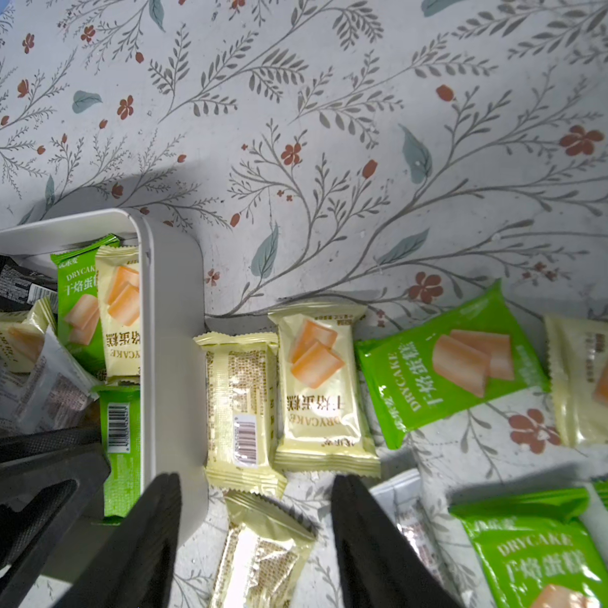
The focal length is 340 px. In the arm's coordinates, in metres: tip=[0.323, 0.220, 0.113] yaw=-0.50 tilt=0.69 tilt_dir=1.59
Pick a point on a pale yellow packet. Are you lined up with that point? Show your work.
Pale yellow packet: pixel (326, 442)
Where the gripper would land if lowered vertically: (326, 422)
Offset right in the image ≈ 0.000 m
Offset up in the image ≈ -0.009 m
Image right, in the arm's axes = (cos(yaw), sin(yaw)) = (cos(-0.50), sin(-0.50)) = (0.878, -0.479)
Image up, in the arm's axes = (-sin(yaw), cos(yaw)) = (0.479, 0.878)
Move = offset right × image right + offset up × image up = 0.000 × (0.878, -0.479) + (-0.009) × (0.479, 0.878) = (-0.004, -0.008) m
Goal = tip + move = (0.323, 0.220) + (-0.004, -0.008) = (0.319, 0.212) m
Length of the move = √((-0.004)² + (-0.008)²) = 0.009 m
Lined up (within 0.02 m)? 0.009 < 0.02, so yes
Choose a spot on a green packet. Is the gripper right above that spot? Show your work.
Green packet: pixel (458, 362)
Where the gripper would land if lowered vertically: (326, 422)
Offset right in the image ≈ 0.063 m
Offset up in the image ≈ 0.031 m
Image right, in the arm's axes = (cos(yaw), sin(yaw)) = (cos(-0.50), sin(-0.50)) = (0.878, -0.479)
Image up, in the arm's axes = (-sin(yaw), cos(yaw)) = (0.479, 0.878)
Move = offset right × image right + offset up × image up = 0.063 × (0.878, -0.479) + 0.031 × (0.479, 0.878) = (0.070, -0.003) m
Goal = tip + move = (0.323, 0.220) + (0.070, -0.003) = (0.393, 0.217) m
Length of the move = √(0.070² + (-0.003)²) = 0.070 m
Lined up (within 0.02 m)? 0.070 ≥ 0.02, so no
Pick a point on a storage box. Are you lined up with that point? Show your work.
Storage box: pixel (171, 258)
Where the gripper would land if lowered vertically: (326, 422)
Offset right in the image ≈ -0.082 m
Offset up in the image ≈ 0.084 m
Image right, in the arm's axes = (cos(yaw), sin(yaw)) = (cos(-0.50), sin(-0.50)) = (0.878, -0.479)
Image up, in the arm's axes = (-sin(yaw), cos(yaw)) = (0.479, 0.878)
Move = offset right × image right + offset up × image up = -0.082 × (0.878, -0.479) + 0.084 × (0.479, 0.878) = (-0.032, 0.113) m
Goal = tip + move = (0.323, 0.220) + (-0.032, 0.113) = (0.291, 0.333) m
Length of the move = √((-0.032)² + 0.113²) = 0.117 m
Lined up (within 0.02 m)? 0.117 ≥ 0.02, so no
